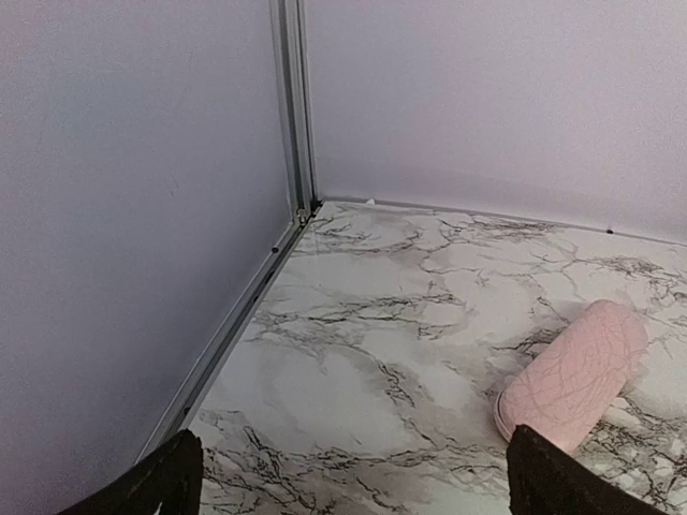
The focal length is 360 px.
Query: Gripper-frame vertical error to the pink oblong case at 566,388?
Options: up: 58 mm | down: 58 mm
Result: down: 58 mm
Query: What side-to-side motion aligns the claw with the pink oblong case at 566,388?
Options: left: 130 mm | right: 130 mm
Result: right: 130 mm
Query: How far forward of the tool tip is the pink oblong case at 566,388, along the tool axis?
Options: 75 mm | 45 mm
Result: 75 mm
